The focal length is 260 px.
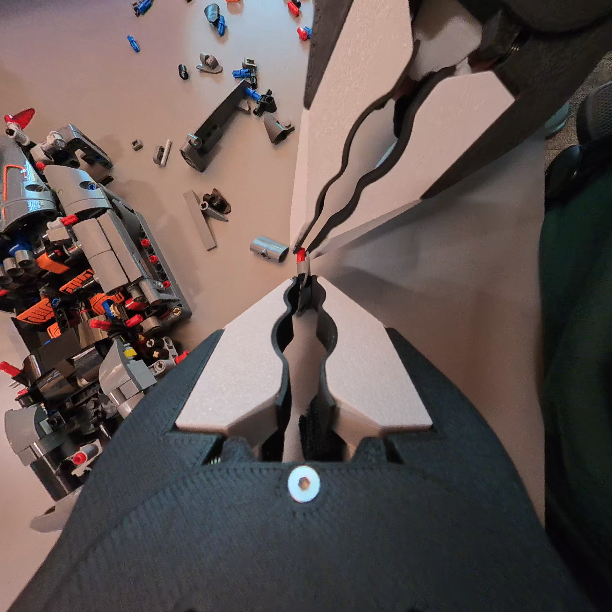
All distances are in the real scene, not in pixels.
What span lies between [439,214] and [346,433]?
0.538 ft

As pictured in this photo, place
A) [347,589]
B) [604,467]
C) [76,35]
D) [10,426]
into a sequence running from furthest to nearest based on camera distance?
[76,35], [10,426], [604,467], [347,589]

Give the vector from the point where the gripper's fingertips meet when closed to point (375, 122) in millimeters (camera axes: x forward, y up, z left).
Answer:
(45, 125, -53)

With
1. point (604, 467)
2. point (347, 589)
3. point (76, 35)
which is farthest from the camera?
point (76, 35)

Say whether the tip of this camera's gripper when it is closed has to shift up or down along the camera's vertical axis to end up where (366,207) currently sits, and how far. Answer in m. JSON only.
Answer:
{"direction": "up", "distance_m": 0.029}

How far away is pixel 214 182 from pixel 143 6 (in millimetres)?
219

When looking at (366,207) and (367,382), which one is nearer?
(367,382)

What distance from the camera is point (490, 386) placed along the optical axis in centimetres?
15.1

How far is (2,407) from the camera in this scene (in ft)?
0.64

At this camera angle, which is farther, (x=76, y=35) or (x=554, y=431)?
(x=76, y=35)

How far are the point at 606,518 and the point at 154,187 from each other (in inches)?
13.25

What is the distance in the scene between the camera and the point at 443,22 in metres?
0.09

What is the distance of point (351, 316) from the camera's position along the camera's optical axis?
3.99 inches

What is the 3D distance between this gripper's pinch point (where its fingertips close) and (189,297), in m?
0.10

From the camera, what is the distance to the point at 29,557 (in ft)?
0.56

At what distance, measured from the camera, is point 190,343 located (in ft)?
0.60

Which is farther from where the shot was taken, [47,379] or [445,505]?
[47,379]

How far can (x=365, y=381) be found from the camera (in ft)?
0.24

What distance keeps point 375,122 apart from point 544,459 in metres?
0.25

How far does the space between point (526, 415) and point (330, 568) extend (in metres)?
0.16

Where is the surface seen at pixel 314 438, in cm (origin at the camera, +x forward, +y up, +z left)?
(15.8, -8.1, -0.5)

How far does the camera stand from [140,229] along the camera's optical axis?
0.649 ft

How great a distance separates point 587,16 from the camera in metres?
0.07

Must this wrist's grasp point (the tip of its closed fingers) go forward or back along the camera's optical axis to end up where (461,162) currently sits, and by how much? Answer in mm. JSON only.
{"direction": "back", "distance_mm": 50}

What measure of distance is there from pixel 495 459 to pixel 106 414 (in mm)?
180

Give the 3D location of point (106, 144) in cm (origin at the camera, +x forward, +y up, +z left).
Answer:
(23.1, 14.5, 18.0)

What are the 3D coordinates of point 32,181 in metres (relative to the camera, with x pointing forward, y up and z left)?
(0.163, 0.079, 0.173)
